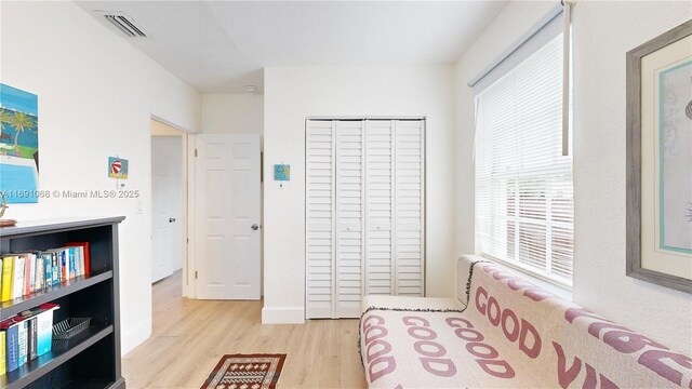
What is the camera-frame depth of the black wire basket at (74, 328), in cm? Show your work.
Edges: (52, 336), (91, 318)
True span parallel to the image plane ≈ 25.1 cm
Span in the image = sqrt((91 - 52)^2 + (336 - 318)^2) = 43 px
Focal length ≈ 290 px
Distance = focal length * true span / span in the image = 290 * 25.1 / 43 = 169.3 cm
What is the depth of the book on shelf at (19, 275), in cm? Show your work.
Edges: (17, 256), (14, 299)
True span parallel to the image plane ≈ 20.5 cm
Span in the image = sqrt((17 - 14)^2 + (299 - 256)^2) = 43 px
Distance = focal length * true span / span in the image = 290 * 20.5 / 43 = 138.3 cm
